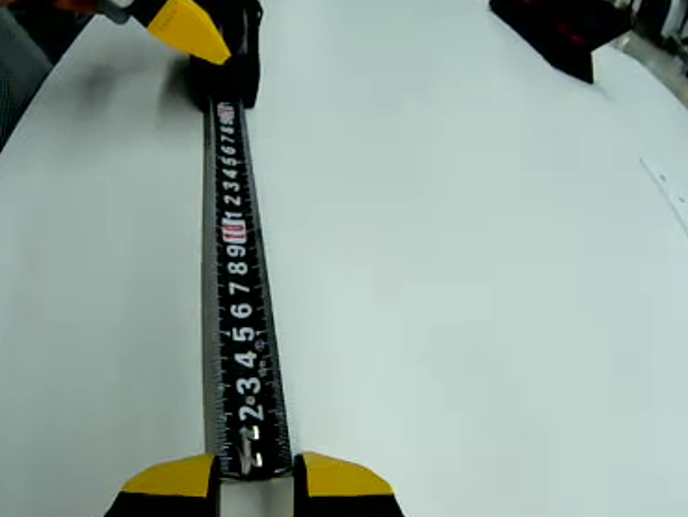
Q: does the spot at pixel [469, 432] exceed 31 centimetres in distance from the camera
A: no
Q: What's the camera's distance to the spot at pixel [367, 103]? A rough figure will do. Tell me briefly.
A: In camera coordinates, the spot at pixel [367, 103] has a depth of 27 centimetres.
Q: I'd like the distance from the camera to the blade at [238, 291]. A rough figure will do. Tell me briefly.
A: Looking through the camera, the blade at [238, 291] is about 15 centimetres away.
